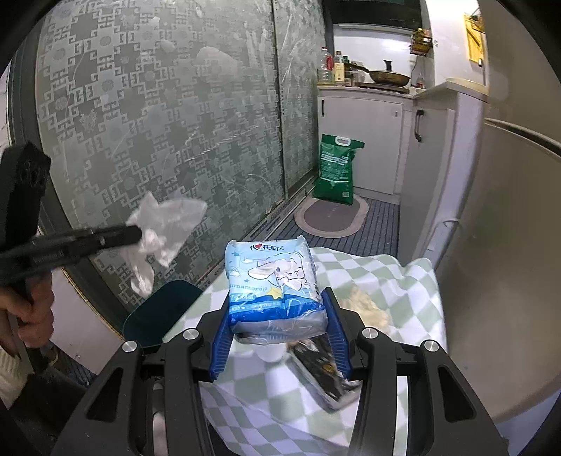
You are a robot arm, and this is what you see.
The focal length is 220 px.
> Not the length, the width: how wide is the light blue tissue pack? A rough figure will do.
~0.05 m
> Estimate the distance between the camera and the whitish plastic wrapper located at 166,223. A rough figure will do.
~0.18 m
